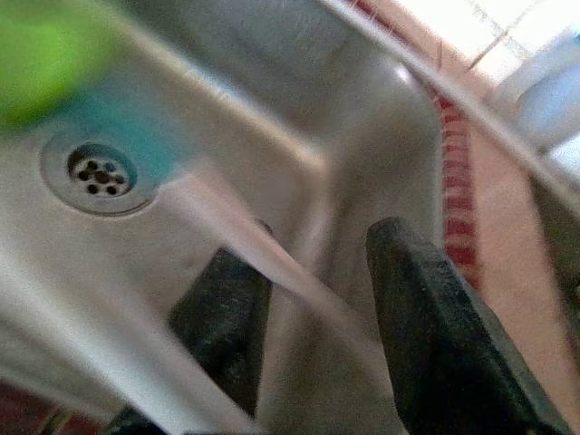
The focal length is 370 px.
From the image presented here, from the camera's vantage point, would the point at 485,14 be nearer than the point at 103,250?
No

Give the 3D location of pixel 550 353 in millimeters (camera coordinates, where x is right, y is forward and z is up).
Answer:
(137, 188, -73)

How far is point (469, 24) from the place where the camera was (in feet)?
1.141

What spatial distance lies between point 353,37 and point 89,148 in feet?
0.747

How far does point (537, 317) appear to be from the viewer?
7.84 inches

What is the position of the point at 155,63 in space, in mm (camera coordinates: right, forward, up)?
(-123, 347, 140)

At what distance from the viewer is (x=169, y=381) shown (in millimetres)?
66

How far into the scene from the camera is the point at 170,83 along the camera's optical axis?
351mm

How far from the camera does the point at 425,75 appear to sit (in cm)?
29.1

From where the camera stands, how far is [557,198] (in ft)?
1.017

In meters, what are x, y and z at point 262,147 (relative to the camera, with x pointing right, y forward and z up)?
(-0.023, 0.371, 0.065)

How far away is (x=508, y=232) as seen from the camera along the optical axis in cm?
23.2

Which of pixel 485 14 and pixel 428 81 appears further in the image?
pixel 485 14

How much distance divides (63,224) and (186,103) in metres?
0.156

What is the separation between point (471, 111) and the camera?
0.953ft

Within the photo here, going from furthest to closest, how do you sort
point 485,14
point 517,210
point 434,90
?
point 485,14
point 434,90
point 517,210

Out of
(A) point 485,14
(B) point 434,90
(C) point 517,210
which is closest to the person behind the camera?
(C) point 517,210

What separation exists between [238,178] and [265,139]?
0.055m

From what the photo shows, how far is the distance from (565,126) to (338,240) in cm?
20.5

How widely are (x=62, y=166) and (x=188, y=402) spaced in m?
0.269

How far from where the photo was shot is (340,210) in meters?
0.321

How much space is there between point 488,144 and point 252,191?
0.203 m
